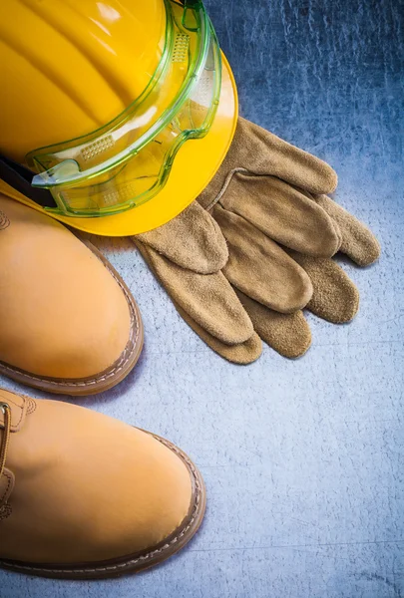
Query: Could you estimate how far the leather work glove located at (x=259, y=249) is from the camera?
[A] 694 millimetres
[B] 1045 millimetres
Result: [A] 694 millimetres
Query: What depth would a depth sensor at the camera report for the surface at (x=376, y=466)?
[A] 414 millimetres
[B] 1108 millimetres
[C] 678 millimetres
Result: [C] 678 millimetres
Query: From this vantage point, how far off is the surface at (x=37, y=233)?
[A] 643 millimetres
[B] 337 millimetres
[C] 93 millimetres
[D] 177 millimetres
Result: [A] 643 millimetres
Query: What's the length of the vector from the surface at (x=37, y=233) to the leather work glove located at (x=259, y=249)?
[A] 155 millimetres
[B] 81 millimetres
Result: [A] 155 millimetres
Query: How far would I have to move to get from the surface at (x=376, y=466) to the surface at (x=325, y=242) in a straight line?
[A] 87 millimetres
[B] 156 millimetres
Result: [B] 156 millimetres
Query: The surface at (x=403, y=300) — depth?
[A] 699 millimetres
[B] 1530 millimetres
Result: [A] 699 millimetres
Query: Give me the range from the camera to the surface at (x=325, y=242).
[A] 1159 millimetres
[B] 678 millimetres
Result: [B] 678 millimetres
